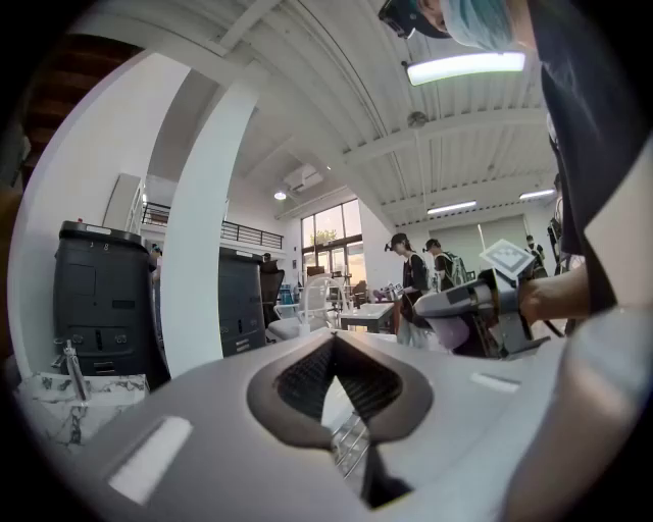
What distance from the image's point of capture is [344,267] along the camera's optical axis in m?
5.46

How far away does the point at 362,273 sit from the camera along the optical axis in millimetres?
5103

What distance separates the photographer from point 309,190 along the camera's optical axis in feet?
19.42

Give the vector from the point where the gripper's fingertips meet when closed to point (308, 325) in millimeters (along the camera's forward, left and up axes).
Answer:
(622, 108, -282)

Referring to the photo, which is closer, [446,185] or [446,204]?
[446,185]

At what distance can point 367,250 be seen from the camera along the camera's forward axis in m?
4.96

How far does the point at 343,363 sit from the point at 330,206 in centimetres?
645.7

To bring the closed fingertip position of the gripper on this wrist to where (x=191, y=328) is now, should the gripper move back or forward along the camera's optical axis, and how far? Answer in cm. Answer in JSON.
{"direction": "forward", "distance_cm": 29.1}

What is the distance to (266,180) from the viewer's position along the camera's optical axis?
5350 mm

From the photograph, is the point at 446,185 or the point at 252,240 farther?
the point at 252,240

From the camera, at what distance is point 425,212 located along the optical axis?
3308 mm

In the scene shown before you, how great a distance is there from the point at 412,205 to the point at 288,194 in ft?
15.31

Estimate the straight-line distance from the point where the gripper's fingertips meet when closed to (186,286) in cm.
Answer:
58.2

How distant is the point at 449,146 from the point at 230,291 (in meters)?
3.00

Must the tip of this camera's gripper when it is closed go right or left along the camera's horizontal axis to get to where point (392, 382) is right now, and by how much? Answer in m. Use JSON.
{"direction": "right", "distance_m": 0.021}

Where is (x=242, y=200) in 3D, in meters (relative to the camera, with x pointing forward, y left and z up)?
(5.229, 3.297, 2.249)

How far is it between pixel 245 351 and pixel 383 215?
3.84 m

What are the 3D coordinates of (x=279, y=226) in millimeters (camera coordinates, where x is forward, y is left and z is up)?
(6818, 2282, 1484)

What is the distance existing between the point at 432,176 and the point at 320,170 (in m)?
3.84

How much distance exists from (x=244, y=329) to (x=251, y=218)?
18.993 ft

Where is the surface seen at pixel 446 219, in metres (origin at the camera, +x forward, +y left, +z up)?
(4.065, -3.689, 1.235)

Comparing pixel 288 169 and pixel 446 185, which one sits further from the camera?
pixel 288 169

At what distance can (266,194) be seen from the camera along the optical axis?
20.044 ft

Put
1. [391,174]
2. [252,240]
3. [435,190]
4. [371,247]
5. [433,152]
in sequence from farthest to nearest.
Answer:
[252,240], [371,247], [435,190], [391,174], [433,152]

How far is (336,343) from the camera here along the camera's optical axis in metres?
0.10

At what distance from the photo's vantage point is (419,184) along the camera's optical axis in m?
2.60

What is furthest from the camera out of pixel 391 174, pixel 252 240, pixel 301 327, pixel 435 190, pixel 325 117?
pixel 252 240
